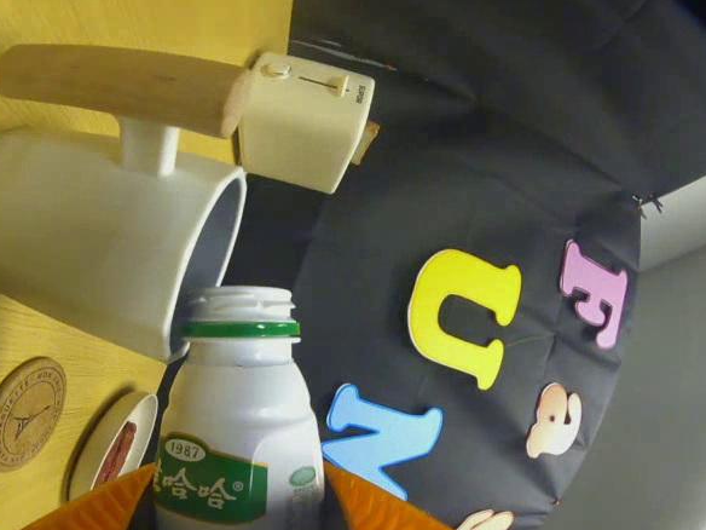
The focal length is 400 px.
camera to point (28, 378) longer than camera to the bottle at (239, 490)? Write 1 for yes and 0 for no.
1
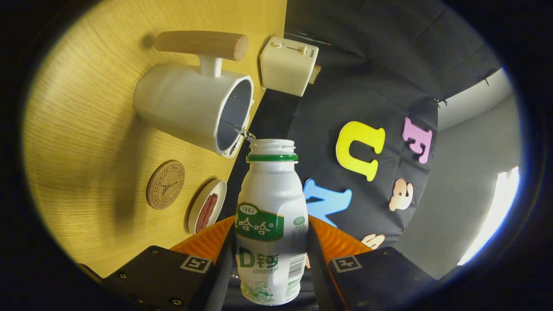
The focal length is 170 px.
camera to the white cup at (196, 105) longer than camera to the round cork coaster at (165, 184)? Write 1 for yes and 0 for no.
0
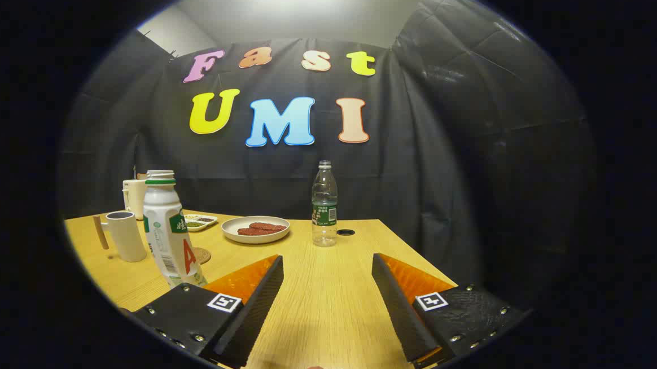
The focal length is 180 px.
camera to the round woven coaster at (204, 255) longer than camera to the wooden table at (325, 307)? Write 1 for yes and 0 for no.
1
